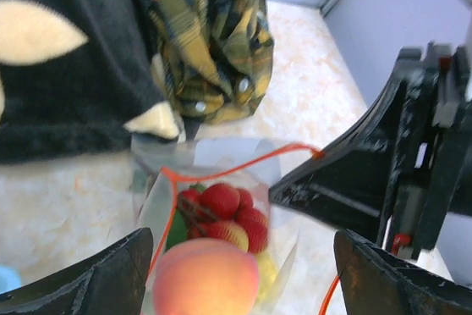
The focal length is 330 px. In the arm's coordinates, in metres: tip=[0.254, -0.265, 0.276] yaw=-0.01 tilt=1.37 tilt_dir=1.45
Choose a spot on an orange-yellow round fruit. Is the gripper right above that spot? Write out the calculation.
Orange-yellow round fruit: pixel (205, 291)
Spot straight below the gripper: (183, 276)
Error right in the picture ≈ 0.014 m
Error up in the picture ≈ -0.009 m
Picture right, in the arm's axes = (cos(yaw), sin(yaw)) = (cos(-0.01), sin(-0.01)) = (1.000, -0.010)
Picture up, in the arm's axes = (-sin(yaw), cos(yaw)) = (0.010, 1.000)
Move = error right × picture right + error up × picture up = 0.014 × (1.000, -0.010) + (-0.009) × (0.010, 1.000) = (0.014, -0.009) m
Goal = tip + move = (0.254, -0.265) + (0.014, -0.009) = (0.268, -0.274) m
Distance to move = √(0.014² + (-0.009)²) = 0.017 m
Lined up (within 0.02 m)? 0.017 < 0.02, so yes
